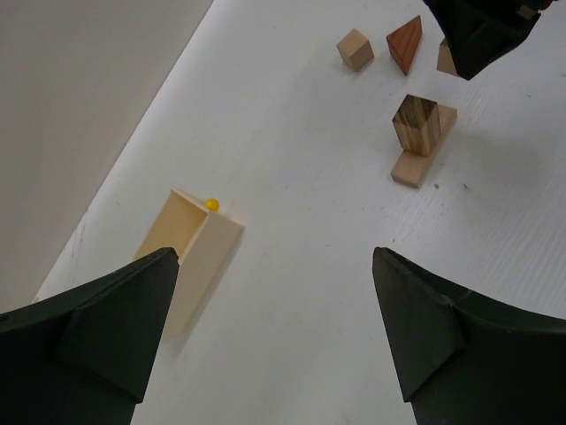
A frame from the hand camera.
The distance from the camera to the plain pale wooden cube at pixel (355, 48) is 411 mm.
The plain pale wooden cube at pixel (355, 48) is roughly 42 mm across.
